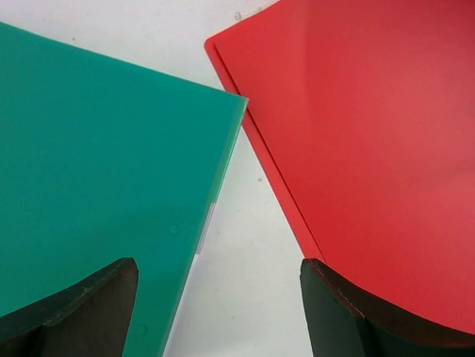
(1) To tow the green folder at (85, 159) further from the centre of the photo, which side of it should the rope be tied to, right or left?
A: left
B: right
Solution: A
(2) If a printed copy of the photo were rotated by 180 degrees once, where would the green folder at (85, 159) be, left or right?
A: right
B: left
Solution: A
